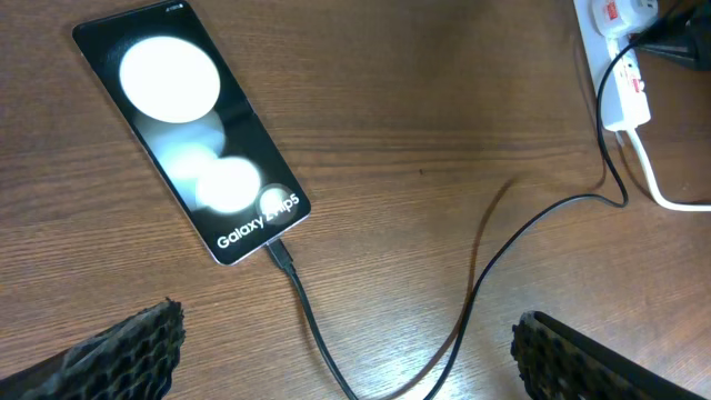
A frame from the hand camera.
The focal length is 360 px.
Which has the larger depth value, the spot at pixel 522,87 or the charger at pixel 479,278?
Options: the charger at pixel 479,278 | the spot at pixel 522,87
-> the spot at pixel 522,87
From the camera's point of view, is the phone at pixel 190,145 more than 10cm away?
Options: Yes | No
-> Yes
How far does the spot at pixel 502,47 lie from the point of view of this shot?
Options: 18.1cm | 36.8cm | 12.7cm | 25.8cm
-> 36.8cm
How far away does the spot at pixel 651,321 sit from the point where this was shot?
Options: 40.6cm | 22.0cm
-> 40.6cm
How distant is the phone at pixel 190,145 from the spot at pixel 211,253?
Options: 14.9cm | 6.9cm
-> 6.9cm
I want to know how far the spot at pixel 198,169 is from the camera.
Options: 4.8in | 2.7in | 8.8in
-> 8.8in
